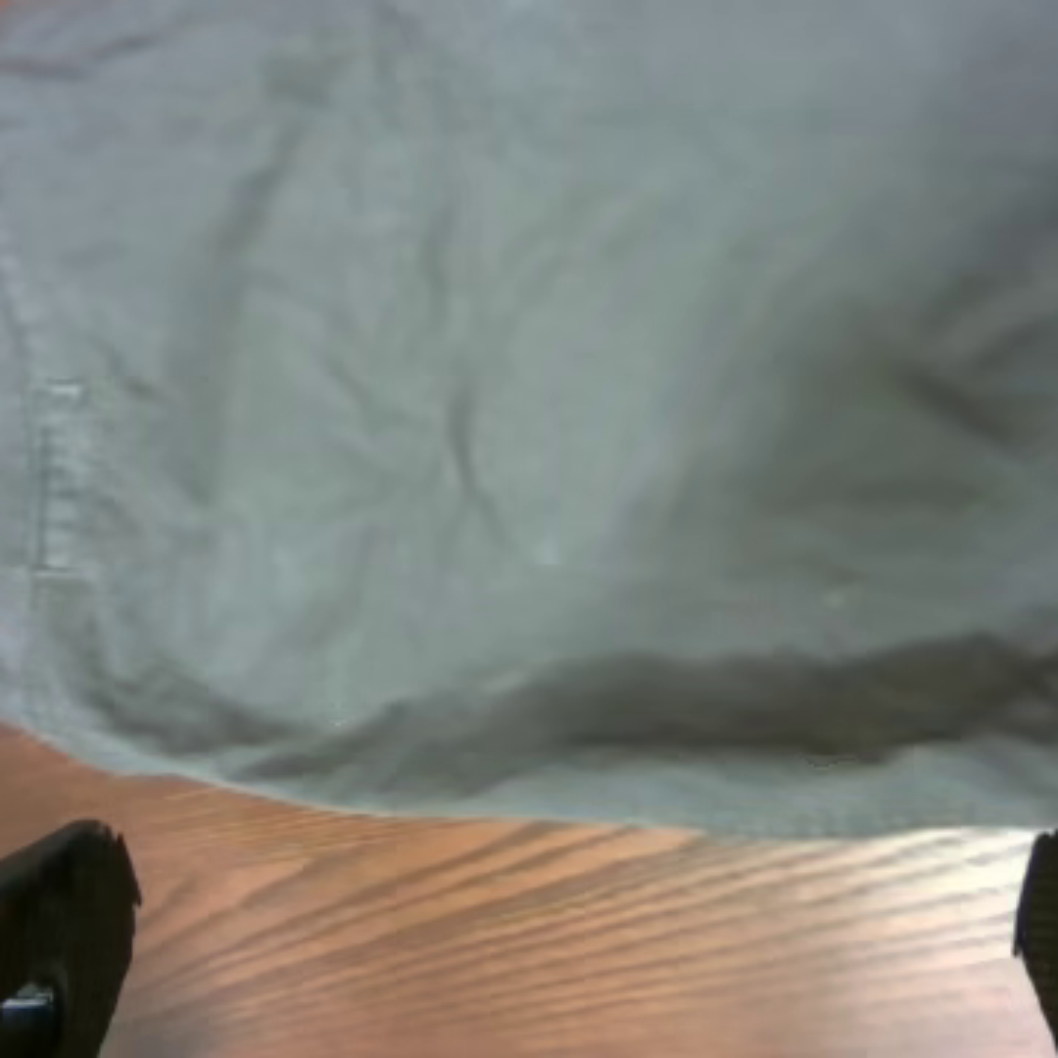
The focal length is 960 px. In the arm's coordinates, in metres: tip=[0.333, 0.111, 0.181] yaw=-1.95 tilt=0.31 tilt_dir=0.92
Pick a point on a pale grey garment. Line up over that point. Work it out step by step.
Pale grey garment: pixel (750, 415)
Spot straight below the gripper: (779, 429)
Error right in the picture ≈ -0.008 m
Error up in the picture ≈ 0.003 m
Picture right, in the arm's axes = (cos(yaw), sin(yaw)) = (cos(-1.95), sin(-1.95)) = (-0.370, -0.929)
Picture up, in the arm's axes = (-sin(yaw), cos(yaw)) = (0.929, -0.370)
Move = error right · picture right + error up · picture up = -0.008 · (-0.370, -0.929) + 0.003 · (0.929, -0.370) = (0.006, 0.006) m
Goal = tip + move = (0.333, 0.111) + (0.006, 0.006) = (0.339, 0.117) m
Distance to move = √(0.006² + 0.006²) = 0.008 m
Lined up to begin with (within 0.02 m)? 0.008 < 0.02, so yes
